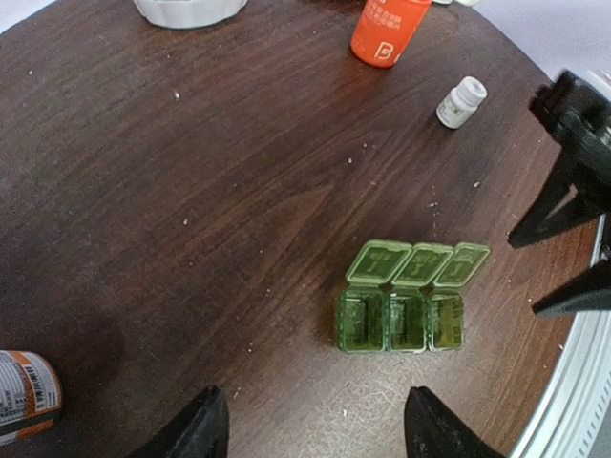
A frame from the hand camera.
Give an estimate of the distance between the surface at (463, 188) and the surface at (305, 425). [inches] 9.0 inches
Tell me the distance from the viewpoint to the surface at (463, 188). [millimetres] 263 millimetres
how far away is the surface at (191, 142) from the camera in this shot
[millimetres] 219 millimetres
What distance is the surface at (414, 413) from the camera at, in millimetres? 84 millimetres
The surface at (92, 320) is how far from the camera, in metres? 0.167 metres
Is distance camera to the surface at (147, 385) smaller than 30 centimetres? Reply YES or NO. YES
